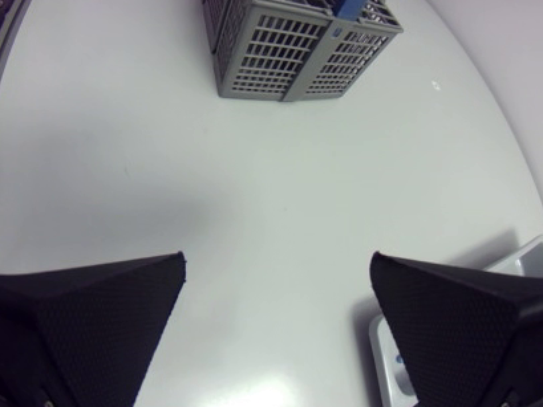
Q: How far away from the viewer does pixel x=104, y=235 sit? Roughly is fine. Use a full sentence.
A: Seen from the camera, pixel x=104, y=235 lies at a depth of 20 centimeters.
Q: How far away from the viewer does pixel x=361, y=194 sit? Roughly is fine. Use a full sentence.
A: Seen from the camera, pixel x=361, y=194 lies at a depth of 29 centimeters.
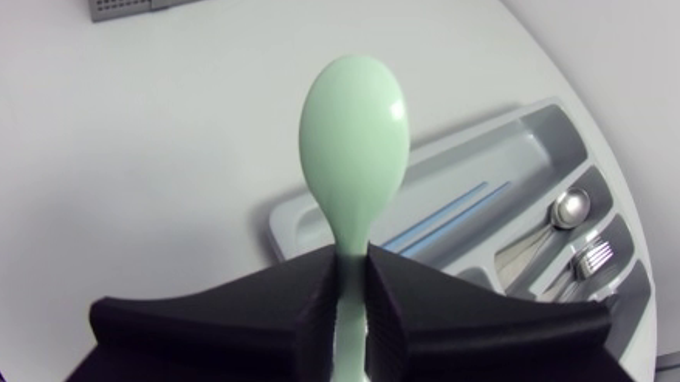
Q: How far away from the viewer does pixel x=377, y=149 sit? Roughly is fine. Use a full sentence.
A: Seen from the camera, pixel x=377, y=149 lies at a depth of 9 centimeters.
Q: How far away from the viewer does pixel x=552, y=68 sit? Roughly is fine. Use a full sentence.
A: Seen from the camera, pixel x=552, y=68 lies at a depth of 50 centimeters.
